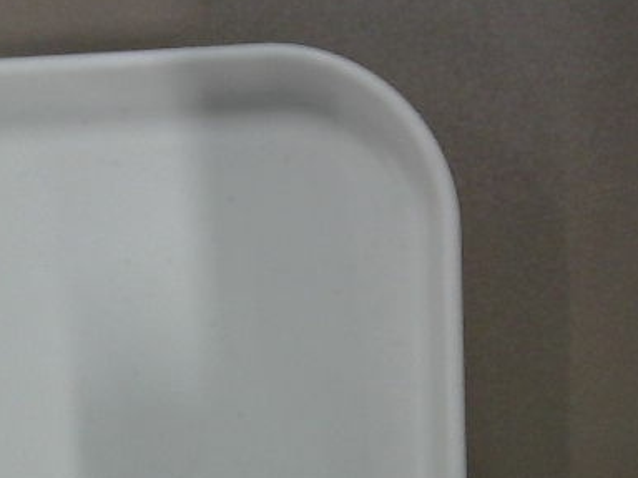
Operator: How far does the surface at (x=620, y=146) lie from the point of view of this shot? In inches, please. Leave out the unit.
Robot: 5.7
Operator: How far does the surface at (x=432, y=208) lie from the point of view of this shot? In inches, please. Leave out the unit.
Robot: 5.9
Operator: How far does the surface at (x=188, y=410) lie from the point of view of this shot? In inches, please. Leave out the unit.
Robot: 6.2
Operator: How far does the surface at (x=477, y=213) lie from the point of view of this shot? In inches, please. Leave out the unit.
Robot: 5.9
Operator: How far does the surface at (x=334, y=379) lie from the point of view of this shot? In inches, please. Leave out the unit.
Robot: 6.1
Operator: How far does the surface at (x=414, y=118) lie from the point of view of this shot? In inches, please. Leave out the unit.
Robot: 5.8
